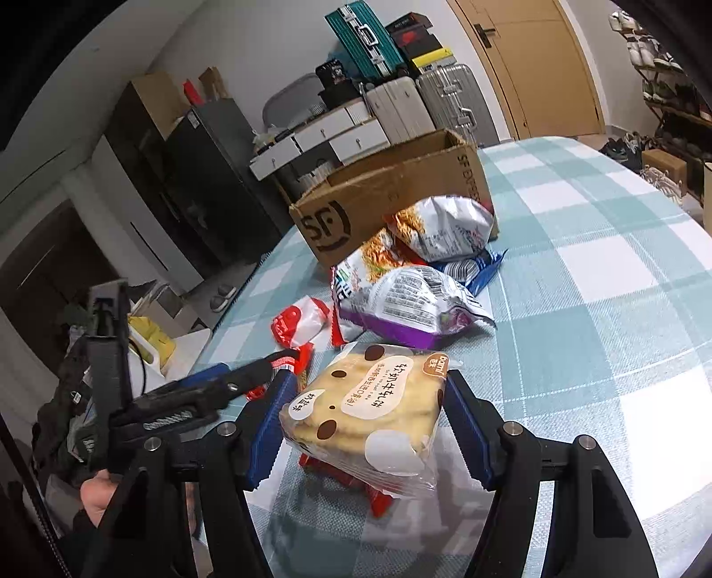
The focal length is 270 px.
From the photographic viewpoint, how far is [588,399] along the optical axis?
0.109 m

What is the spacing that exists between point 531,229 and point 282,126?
2.251 m

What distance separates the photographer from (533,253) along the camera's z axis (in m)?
0.209

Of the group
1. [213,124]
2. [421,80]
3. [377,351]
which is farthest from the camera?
[213,124]

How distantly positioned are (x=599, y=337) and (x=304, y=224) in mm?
281

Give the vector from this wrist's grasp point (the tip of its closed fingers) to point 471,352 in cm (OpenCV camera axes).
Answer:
(6.8, -0.7, 4.5)

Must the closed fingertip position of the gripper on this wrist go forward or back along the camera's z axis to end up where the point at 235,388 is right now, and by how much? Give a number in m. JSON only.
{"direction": "forward", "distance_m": 0.029}

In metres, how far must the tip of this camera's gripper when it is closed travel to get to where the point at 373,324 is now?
0.051

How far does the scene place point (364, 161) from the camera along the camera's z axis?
1.158ft

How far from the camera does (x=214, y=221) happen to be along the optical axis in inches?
81.38

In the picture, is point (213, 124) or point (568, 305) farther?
point (213, 124)

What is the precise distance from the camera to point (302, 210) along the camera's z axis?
10.35 inches

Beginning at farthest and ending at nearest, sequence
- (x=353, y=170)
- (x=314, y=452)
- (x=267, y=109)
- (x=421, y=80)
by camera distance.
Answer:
(x=267, y=109)
(x=421, y=80)
(x=353, y=170)
(x=314, y=452)

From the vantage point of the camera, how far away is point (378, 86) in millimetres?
1247

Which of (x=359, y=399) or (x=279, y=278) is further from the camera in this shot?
(x=279, y=278)

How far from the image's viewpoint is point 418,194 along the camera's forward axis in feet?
0.748

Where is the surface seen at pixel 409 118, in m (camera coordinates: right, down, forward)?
(0.235, -1.113, 1.315)

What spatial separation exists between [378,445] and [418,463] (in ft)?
0.046

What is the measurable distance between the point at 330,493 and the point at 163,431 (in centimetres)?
10.9

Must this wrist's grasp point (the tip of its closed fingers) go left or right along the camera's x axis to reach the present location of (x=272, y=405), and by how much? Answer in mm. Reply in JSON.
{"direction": "left", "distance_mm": 35}

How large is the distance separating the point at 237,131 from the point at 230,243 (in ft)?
3.337

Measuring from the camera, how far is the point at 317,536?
4.72 inches

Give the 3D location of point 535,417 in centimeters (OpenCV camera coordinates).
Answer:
(9.1, 6.0, 12.1)

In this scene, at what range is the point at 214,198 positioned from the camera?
6.167 ft

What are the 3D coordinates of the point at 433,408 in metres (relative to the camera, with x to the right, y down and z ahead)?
(0.024, 0.037, 0.094)

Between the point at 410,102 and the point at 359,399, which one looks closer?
the point at 359,399

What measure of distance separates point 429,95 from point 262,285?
4.860ft
